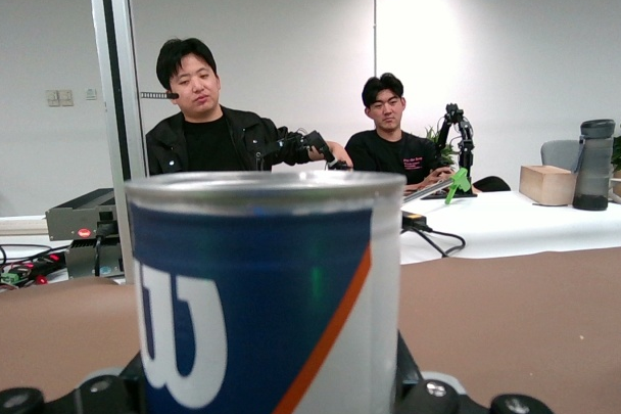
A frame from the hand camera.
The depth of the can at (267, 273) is 86 millimeters.
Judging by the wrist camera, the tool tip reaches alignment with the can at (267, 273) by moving up.
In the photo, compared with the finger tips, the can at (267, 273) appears higher.
